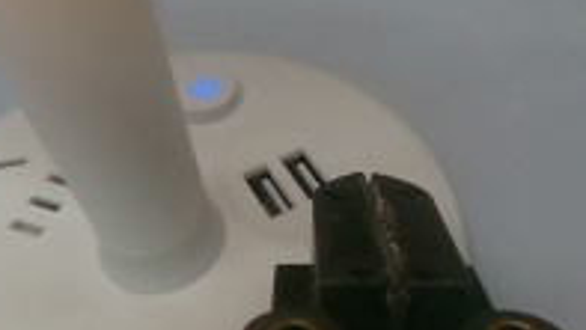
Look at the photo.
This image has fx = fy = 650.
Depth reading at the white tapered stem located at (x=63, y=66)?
7.9 cm
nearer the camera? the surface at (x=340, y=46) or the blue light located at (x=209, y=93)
the blue light located at (x=209, y=93)
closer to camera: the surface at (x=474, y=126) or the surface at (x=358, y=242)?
the surface at (x=358, y=242)
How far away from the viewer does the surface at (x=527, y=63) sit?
19.2 cm
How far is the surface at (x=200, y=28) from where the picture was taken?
21.6 cm
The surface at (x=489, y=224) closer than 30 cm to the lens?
yep
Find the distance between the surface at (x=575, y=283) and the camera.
14.3 cm
